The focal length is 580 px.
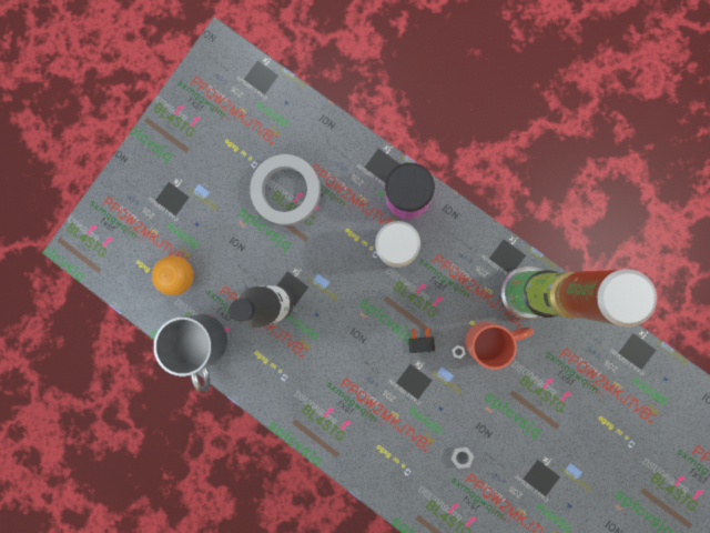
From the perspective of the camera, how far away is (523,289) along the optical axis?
808mm

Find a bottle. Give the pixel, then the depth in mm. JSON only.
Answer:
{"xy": [262, 305], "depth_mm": 803}

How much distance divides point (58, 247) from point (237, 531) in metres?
1.17

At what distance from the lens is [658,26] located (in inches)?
68.72

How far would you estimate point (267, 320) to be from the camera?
829mm

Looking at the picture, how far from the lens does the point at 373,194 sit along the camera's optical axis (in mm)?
973

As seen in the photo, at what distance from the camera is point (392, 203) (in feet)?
2.83

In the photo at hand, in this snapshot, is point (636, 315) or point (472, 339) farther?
point (472, 339)

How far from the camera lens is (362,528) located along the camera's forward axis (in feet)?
5.80

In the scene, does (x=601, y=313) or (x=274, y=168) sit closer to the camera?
(x=601, y=313)

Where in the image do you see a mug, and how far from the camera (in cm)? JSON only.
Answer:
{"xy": [191, 347], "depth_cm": 98.3}

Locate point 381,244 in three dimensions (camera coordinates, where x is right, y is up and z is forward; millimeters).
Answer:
(38, 32, 848)

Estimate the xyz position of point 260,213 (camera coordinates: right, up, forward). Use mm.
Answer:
(-157, 87, 961)

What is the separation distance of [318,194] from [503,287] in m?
0.33

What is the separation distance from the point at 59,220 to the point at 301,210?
124.1 cm

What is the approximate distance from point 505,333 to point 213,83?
2.111ft

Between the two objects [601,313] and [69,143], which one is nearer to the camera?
[601,313]

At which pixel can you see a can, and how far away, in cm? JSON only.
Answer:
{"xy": [408, 190], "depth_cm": 86.0}

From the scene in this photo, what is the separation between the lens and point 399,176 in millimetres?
861

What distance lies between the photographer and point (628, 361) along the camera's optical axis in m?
0.94
